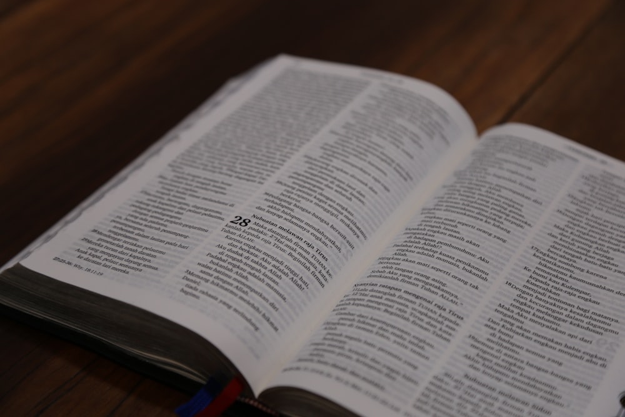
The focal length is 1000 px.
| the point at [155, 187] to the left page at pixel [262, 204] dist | 6 cm |
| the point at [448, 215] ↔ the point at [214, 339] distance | 11 cm |
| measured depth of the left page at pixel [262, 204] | 42 cm |
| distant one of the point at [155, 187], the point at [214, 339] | the point at [155, 187] |
